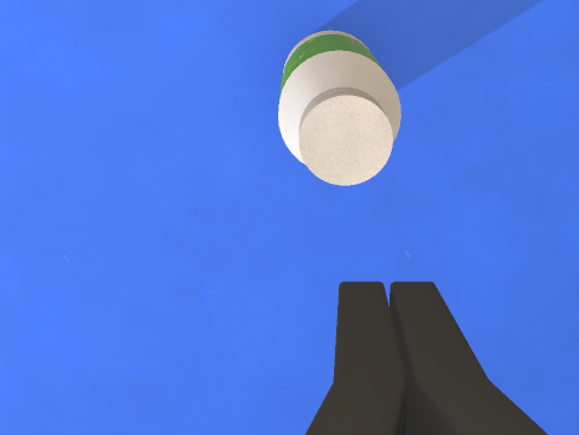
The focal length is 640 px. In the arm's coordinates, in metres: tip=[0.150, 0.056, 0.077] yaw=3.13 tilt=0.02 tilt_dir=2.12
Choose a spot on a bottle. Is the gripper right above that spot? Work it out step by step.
Bottle: at (338, 108)
Going straight down, the gripper lands at: (343, 145)
Gap right in the image ≈ -0.002 m
Gap up in the image ≈ 0.012 m
Image right, in the arm's axes = (cos(yaw), sin(yaw)) = (cos(3.13), sin(3.13)) = (-1.000, 0.012)
Image up, in the arm's axes = (-sin(yaw), cos(yaw)) = (-0.012, -1.000)
Move = gap right × image right + gap up × image up = -0.002 × (-1.000, 0.012) + 0.012 × (-0.012, -1.000) = (0.002, -0.012) m
New position = tip + move = (0.150, 0.056) + (0.002, -0.012) = (0.152, 0.044) m
Length of the move = √(0.002² + (-0.012)²) = 0.012 m
Lined up (within 0.02 m)? 0.012 < 0.02, so yes
